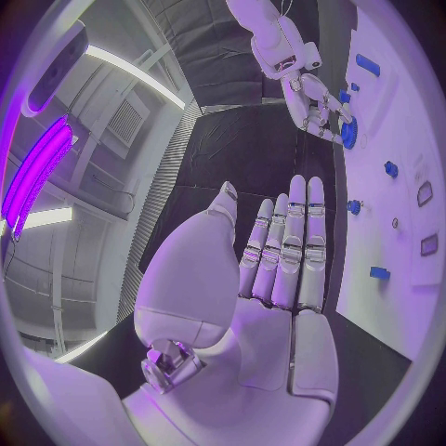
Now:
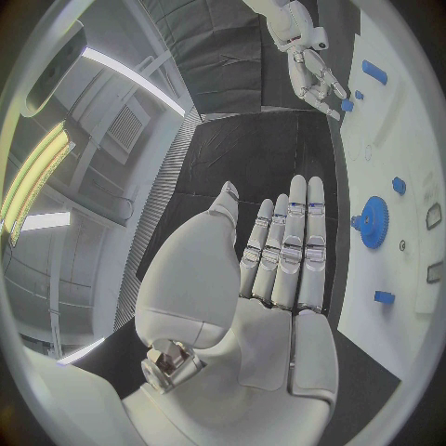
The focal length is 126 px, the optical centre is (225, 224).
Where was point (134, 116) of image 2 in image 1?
[133, 110]
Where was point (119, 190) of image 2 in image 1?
[120, 185]
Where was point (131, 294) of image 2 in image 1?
[133, 286]
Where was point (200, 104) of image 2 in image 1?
[200, 96]
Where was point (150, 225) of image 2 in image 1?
[152, 218]
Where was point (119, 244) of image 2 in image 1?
[121, 238]
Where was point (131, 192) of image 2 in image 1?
[132, 186]
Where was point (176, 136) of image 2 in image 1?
[176, 128]
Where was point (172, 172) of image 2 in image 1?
[173, 165]
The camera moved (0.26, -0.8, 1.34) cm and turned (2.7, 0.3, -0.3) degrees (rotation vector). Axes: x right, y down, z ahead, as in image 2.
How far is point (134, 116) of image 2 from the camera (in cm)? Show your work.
Same point in image 1: (133, 110)
Lens distortion: too large to triangulate
Estimated depth ≈ 158.5 cm
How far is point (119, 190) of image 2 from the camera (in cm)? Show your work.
Same point in image 1: (120, 185)
Lens distortion: too large to triangulate
Estimated depth ≈ 163.6 cm
